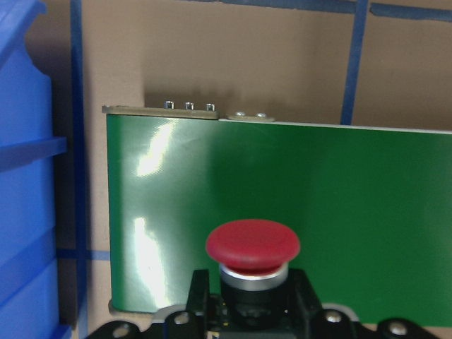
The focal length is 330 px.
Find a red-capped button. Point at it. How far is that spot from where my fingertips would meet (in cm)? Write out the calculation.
Where the fingertips would meet: pixel (253, 288), depth ~ 16.0 cm
Red-capped button: pixel (253, 246), depth ~ 14.1 cm
Forward = object depth - fingertip depth = 14.1 - 16.0 = -1.9 cm
Right of the fingertips ~ -0.2 cm
Down from the fingertips ~ -2.5 cm
Straight-line distance = sqrt(forward**2 + right**2 + down**2) = sqrt((-1.9)**2 + (-0.2)**2 + (-2.5)**2) = 3.1 cm
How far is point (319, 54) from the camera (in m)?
0.282
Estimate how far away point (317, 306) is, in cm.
12.1
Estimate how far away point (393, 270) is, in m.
0.248
